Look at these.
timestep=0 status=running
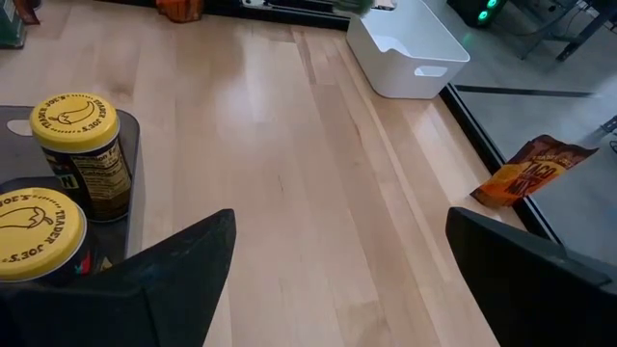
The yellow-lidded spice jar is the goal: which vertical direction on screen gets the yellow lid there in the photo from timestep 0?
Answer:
Up
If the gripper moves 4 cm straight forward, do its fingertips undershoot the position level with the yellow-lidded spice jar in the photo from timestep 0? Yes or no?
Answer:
Yes
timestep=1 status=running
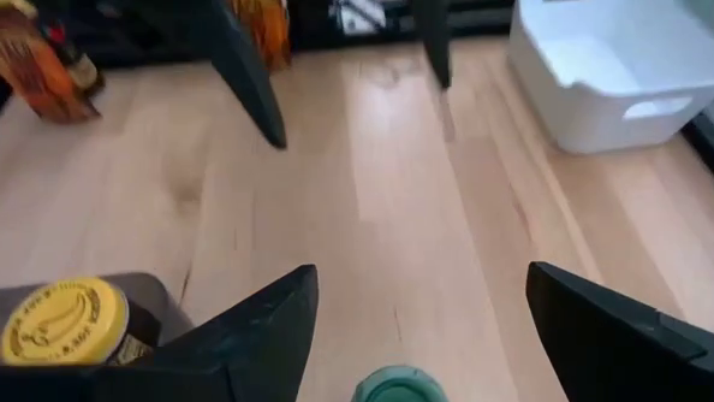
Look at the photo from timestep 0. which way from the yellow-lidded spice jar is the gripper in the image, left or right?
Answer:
Right
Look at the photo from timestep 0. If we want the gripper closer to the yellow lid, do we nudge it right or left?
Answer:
Left
